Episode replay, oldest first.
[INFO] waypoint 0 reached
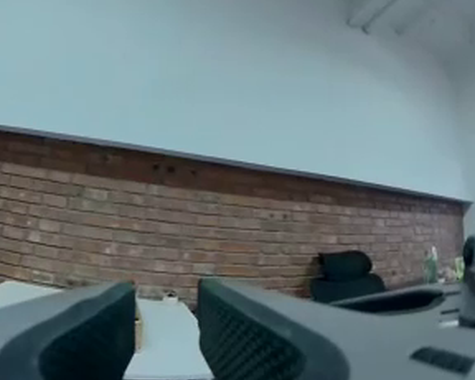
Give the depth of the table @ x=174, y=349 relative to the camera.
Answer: approximately 23.6 in
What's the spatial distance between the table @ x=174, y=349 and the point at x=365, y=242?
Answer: approximately 54.9 in
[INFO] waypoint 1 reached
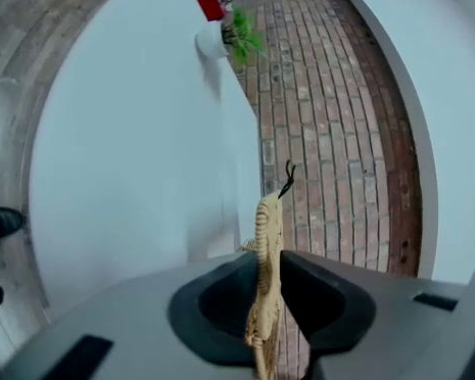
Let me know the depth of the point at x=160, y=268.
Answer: approximately 5.5 in
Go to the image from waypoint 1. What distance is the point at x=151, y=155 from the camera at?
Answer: approximately 5.4 in
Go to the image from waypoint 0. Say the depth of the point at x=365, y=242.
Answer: approximately 63.0 in
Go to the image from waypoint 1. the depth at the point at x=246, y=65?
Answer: approximately 24.5 in
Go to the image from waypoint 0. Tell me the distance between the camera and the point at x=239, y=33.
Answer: approximately 50.9 in
